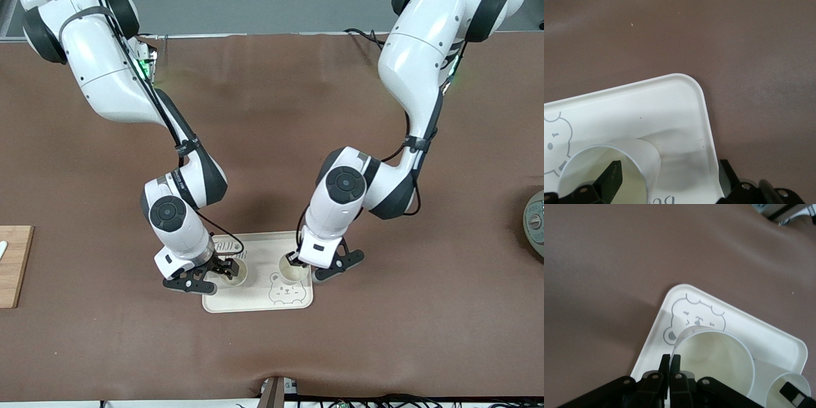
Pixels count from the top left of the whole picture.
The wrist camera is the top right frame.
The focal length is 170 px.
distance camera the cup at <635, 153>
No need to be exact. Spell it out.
Fourteen centimetres

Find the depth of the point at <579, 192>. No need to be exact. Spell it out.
Ten centimetres

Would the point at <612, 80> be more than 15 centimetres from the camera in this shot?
Yes

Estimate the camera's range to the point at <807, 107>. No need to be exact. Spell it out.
Nineteen centimetres

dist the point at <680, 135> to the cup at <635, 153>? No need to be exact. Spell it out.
Seven centimetres

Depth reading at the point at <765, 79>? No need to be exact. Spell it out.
Twenty centimetres

